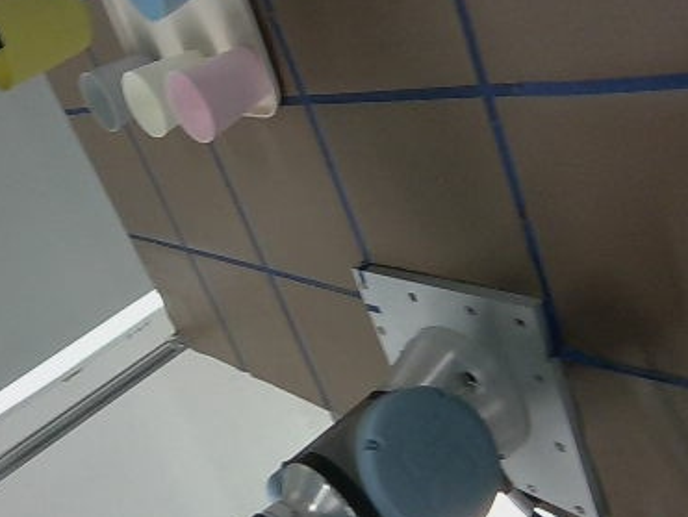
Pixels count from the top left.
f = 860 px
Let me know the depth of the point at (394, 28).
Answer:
about 69.2 centimetres
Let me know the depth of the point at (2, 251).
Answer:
about 195.5 centimetres
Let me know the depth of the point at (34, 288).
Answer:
about 202.2 centimetres
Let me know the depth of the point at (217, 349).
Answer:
about 148.7 centimetres
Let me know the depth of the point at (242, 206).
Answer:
about 109.0 centimetres
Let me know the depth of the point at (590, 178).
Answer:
about 62.2 centimetres
